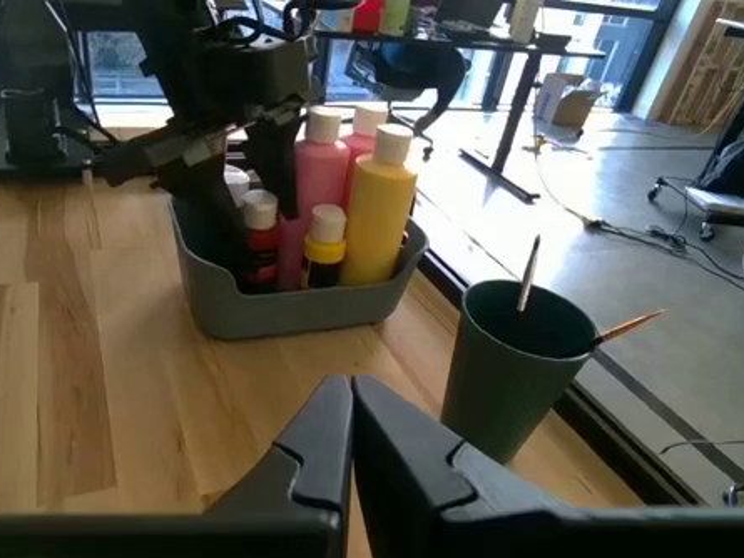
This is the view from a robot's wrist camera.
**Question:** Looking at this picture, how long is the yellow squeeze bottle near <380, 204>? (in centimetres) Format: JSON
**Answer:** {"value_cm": 12.6}

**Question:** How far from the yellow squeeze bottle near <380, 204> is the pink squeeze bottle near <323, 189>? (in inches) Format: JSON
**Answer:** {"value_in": 1.9}

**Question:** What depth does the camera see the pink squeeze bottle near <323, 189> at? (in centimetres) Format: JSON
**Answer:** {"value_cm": 43.2}

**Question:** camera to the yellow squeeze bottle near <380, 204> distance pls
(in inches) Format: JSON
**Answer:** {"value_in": 16.4}

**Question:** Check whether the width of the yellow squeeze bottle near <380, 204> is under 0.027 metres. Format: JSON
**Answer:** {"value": false}

